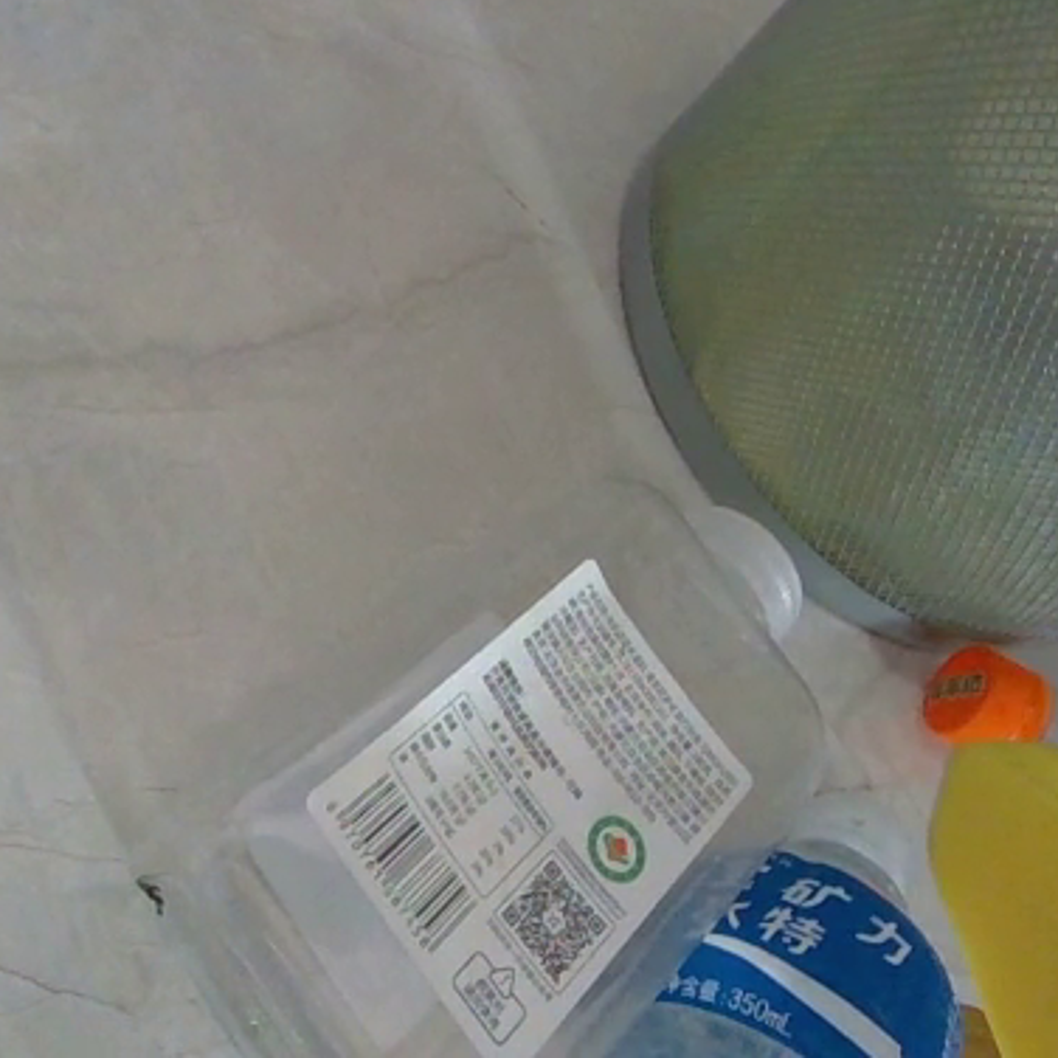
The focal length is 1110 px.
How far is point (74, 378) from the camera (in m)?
0.269
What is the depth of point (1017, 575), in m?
0.289
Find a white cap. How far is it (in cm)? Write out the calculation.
Position in the image: (744, 550)
Opposite edges: (715, 507), (795, 616)
Size in the image = √((795 - 715)² + (616 - 507)²) = 135 px
Actual size ≈ 3.3 cm
Distance = focal length × actual size / size in the image = 1110 × 3.3 / 135 = 27.1 cm
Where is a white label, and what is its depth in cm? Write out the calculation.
Position in the image: (519, 820)
Opposite edges: (438, 689), (637, 926)
Size in the image = √((637 - 438)² + (926 - 689)²) = 309 px
Actual size ≈ 5.9 cm
Distance = focal length × actual size / size in the image = 1110 × 5.9 / 309 = 21.2 cm
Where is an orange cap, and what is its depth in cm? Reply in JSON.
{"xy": [983, 699], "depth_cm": 30.7}
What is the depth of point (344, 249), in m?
0.317
